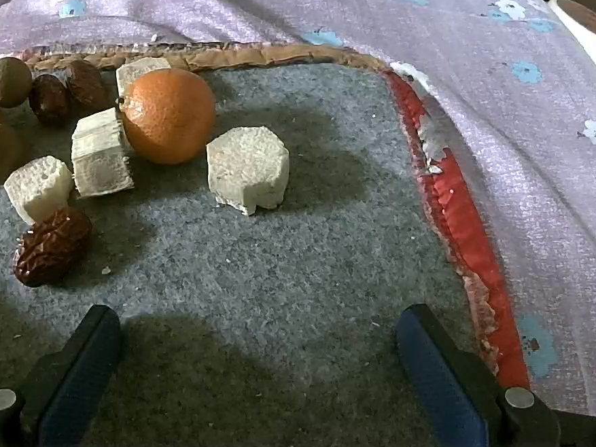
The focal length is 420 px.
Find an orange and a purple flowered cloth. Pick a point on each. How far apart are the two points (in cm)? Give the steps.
Orange: pixel (167, 109), depth ≈ 13.4 cm
Purple flowered cloth: pixel (571, 197), depth ≈ 14.9 cm
Difference in the image plane ≈ 17.4 cm
Depth difference = 14.9 - 13.4 = 1.5 cm
Total distance = sqrt(difference in the image plane^2 + depth difference^2) = sqrt(17.4^2 + 1.5^2) = 17.5 cm
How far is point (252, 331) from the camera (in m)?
0.12
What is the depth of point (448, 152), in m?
0.15
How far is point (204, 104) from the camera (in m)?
0.14
